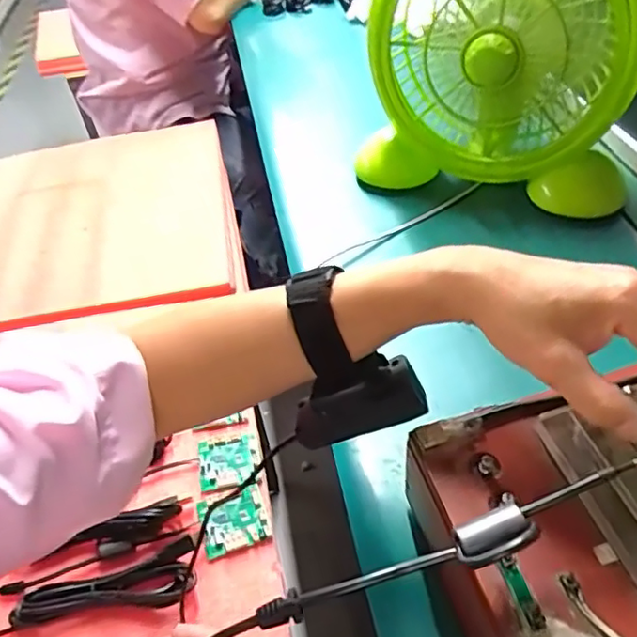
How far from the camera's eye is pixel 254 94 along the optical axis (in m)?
1.094

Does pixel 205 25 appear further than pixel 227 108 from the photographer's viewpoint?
No

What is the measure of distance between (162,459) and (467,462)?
0.390 metres

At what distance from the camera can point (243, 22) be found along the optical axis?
103.1cm

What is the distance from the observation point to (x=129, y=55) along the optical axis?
1.122m

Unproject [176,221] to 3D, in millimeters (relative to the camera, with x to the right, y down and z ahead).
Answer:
(-255, -174, 1060)

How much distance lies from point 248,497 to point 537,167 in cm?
40.9

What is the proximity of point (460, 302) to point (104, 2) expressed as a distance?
3.561 feet

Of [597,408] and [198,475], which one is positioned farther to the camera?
[198,475]

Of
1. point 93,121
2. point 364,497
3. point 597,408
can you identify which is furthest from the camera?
point 93,121

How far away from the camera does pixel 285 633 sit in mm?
479

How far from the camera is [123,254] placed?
114.0 centimetres

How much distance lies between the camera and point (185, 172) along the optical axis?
102.7 centimetres

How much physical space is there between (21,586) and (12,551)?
0.302 metres

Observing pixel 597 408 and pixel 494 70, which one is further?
pixel 494 70

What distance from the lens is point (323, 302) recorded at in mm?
294

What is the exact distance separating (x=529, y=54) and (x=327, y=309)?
0.326m

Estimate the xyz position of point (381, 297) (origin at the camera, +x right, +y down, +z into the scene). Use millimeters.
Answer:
(30, -10, 285)

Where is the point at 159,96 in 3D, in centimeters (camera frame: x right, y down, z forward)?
(-31.4, -43.9, 117.1)

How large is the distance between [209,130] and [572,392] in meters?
0.941

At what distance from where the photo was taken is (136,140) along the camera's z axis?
106.5cm

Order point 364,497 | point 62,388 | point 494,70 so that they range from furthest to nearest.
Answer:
point 494,70 → point 364,497 → point 62,388

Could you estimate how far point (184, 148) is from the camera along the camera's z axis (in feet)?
3.404
